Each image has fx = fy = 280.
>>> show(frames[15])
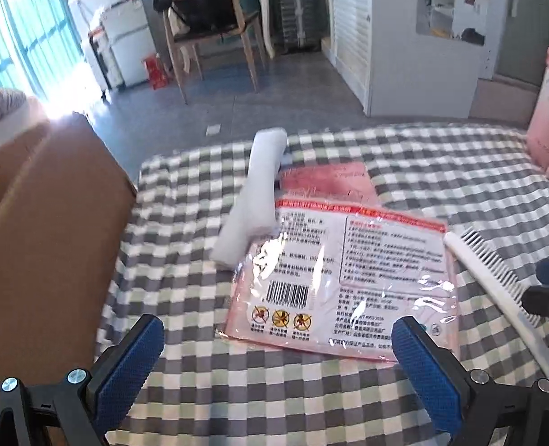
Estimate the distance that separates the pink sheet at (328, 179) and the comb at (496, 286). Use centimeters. 14.3
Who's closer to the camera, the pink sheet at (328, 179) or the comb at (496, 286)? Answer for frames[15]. comb
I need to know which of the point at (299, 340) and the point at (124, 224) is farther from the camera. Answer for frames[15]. point at (124, 224)
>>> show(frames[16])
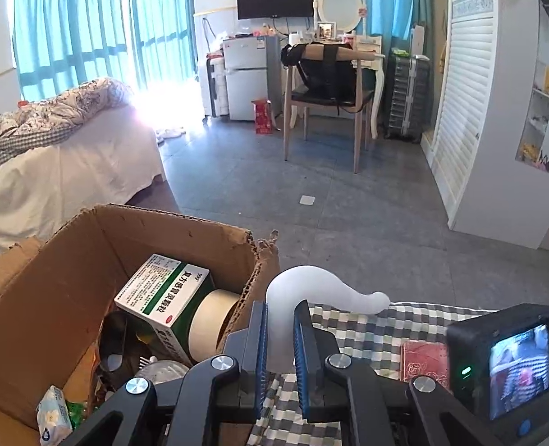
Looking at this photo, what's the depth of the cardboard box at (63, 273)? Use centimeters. 24.4
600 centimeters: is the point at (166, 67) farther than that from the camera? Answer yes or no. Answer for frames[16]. No
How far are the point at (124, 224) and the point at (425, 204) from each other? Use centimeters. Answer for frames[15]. 23.2
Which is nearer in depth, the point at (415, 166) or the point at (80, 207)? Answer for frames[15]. point at (80, 207)
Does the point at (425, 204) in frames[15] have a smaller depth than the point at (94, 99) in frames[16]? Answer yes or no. Yes
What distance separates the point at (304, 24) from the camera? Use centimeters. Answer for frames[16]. 199.2
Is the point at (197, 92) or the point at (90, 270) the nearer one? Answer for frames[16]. point at (90, 270)
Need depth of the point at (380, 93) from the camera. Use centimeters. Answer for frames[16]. 183.4
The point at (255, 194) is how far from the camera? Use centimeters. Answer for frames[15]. 18.3
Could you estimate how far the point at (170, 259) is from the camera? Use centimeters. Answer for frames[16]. 27.5
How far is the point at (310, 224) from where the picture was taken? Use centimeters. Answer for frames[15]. 17.4
